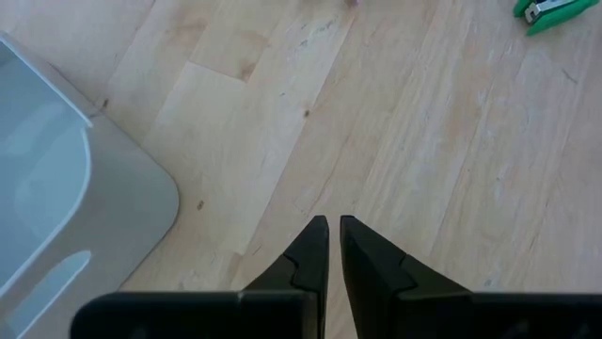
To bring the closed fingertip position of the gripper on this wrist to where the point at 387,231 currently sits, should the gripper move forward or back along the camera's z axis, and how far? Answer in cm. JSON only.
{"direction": "forward", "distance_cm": 5.7}

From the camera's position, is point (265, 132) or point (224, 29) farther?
point (224, 29)

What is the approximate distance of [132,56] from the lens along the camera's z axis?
21.0 centimetres

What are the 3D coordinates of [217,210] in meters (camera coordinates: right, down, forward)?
(-0.051, 0.022, 0.179)

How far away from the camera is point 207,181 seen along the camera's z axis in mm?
184

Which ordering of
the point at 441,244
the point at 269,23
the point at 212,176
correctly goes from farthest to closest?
1. the point at 269,23
2. the point at 212,176
3. the point at 441,244

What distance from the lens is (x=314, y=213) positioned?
17.3cm

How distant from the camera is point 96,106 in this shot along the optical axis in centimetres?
20.2

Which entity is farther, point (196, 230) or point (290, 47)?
point (290, 47)

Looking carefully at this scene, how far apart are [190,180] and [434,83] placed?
15.9 cm

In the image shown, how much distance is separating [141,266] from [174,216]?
0.114 feet

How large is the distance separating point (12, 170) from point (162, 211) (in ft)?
0.41

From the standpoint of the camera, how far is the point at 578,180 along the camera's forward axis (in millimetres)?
162

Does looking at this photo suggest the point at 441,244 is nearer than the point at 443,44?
Yes

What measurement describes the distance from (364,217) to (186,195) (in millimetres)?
106

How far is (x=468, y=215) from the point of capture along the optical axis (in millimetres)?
164

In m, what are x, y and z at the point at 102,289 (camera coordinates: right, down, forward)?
(-0.104, 0.060, 0.156)

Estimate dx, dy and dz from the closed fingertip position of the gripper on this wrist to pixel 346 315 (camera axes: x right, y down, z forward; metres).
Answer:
(0.013, 0.056, 0.050)

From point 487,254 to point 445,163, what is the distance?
0.05 m

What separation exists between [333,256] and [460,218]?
72mm

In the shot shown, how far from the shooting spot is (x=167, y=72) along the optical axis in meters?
0.20

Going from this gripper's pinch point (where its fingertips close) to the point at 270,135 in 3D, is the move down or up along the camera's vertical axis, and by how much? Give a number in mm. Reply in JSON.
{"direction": "up", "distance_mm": 42}

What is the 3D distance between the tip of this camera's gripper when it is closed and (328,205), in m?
0.06

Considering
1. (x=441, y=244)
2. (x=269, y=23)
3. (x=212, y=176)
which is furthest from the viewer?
(x=269, y=23)

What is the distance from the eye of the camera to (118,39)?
21.5cm

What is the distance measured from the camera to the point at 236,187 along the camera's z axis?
18.1cm

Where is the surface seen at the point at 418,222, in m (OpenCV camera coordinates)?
(0.063, 0.027, 0.166)
